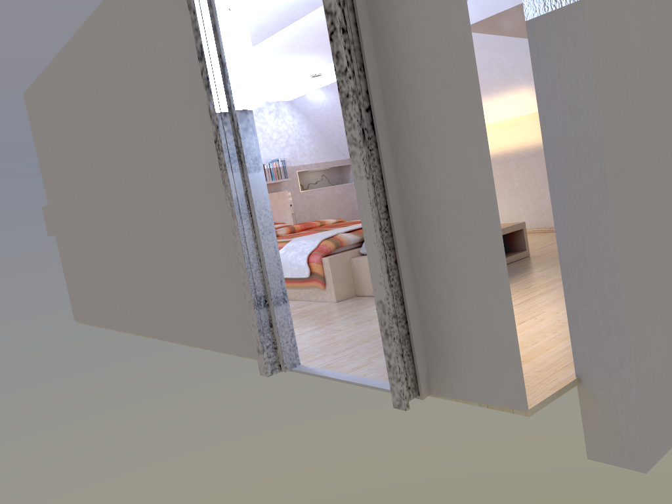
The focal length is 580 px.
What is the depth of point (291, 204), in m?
7.943
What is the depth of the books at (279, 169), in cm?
773.1
